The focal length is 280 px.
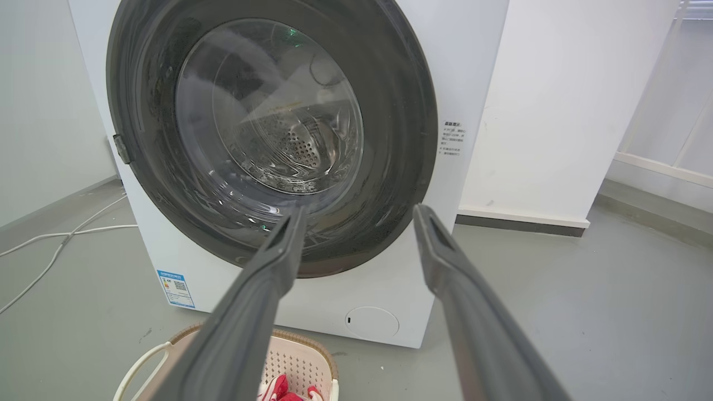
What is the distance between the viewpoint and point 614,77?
796mm

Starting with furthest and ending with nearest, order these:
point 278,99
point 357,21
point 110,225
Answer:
point 110,225, point 278,99, point 357,21

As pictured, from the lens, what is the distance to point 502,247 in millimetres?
979

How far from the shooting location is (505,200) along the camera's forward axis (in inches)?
40.46

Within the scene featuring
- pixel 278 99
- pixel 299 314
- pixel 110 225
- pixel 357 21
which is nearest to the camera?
pixel 357 21

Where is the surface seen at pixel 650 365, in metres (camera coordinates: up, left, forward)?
(-0.386, -0.681, 0.583)

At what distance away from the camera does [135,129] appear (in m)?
0.429

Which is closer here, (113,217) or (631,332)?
(631,332)

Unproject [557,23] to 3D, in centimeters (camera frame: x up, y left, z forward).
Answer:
(50.1, -58.3, 76.3)

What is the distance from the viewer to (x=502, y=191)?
1.016 m

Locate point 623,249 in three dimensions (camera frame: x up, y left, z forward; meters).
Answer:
(-0.190, -0.982, 0.967)

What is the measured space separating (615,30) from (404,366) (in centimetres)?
106.9

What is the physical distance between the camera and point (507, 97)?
0.874 m

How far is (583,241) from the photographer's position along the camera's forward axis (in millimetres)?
1011

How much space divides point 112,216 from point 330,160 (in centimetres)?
112.3

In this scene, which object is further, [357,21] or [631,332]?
[631,332]

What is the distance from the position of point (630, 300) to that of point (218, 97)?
45.71 inches

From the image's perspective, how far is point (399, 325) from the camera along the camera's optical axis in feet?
1.880

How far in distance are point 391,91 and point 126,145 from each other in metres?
0.432

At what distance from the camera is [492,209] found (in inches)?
41.47

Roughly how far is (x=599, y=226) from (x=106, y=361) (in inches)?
65.15

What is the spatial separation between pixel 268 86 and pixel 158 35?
156mm

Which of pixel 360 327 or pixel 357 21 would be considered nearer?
pixel 357 21
